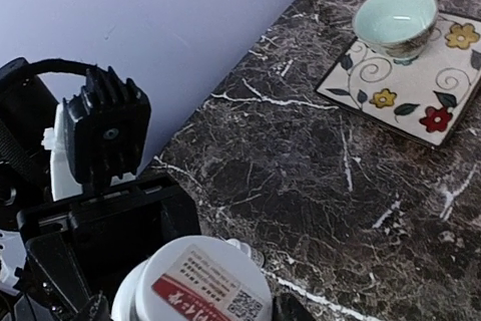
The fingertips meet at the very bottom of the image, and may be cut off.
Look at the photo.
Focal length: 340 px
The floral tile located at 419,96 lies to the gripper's right.
